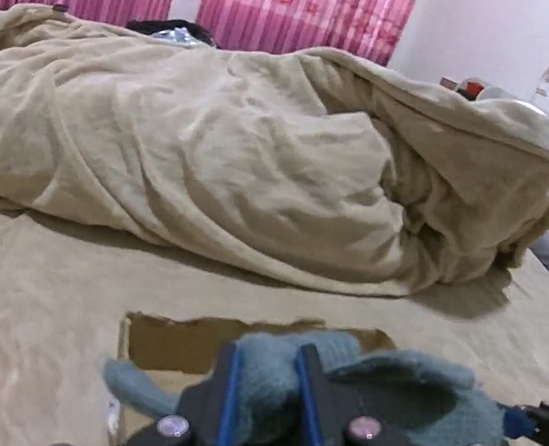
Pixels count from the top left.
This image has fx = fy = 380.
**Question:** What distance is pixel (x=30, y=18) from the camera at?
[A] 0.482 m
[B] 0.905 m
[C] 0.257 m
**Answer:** [A]

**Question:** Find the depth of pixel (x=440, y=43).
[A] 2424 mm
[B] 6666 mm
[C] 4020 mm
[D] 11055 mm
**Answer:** [A]

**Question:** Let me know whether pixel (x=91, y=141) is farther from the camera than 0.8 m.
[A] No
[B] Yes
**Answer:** [A]

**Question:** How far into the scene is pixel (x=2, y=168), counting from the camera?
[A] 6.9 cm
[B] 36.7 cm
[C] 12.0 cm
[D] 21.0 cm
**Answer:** [B]

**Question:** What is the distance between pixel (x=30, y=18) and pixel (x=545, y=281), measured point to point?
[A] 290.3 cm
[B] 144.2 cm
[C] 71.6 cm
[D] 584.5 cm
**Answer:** [B]

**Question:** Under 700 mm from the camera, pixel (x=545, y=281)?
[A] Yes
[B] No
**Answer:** [B]

